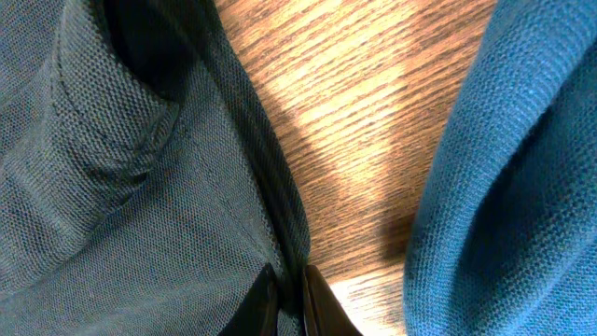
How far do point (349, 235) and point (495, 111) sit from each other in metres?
0.052

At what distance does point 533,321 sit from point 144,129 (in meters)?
0.114

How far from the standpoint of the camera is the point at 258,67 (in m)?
0.085

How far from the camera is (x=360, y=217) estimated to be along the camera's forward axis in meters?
0.091

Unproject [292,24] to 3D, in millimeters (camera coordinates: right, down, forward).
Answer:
(-1, -38, 81)

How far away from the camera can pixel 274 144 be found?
0.089 metres

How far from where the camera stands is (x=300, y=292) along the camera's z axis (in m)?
0.090

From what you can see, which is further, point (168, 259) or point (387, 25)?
point (168, 259)

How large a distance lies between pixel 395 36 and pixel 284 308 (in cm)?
8.1

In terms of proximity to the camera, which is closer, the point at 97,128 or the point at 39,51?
the point at 97,128

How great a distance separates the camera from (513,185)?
0.069m

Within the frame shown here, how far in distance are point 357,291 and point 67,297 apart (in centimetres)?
10.8

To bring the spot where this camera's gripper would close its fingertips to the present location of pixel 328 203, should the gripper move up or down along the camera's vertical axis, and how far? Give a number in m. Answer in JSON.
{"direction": "up", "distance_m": 0.024}

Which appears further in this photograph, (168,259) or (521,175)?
(168,259)

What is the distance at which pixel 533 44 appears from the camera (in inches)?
2.19

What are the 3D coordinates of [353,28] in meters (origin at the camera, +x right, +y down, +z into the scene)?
(0.015, -0.036, 0.078)

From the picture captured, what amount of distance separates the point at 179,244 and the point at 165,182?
21 mm

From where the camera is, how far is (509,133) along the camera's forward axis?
6.2 cm

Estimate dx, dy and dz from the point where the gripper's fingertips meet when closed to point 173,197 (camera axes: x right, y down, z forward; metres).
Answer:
(-0.039, -0.025, 0.001)

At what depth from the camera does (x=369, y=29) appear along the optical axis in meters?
0.077

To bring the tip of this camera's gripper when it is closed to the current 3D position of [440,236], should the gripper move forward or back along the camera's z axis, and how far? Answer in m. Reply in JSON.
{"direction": "back", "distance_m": 0.021}

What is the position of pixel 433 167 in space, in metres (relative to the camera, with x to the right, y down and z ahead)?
(0.034, 0.000, 0.074)

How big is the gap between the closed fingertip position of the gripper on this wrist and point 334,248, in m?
0.015

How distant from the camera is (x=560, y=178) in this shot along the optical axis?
61 millimetres

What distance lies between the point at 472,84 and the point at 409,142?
0.075ft
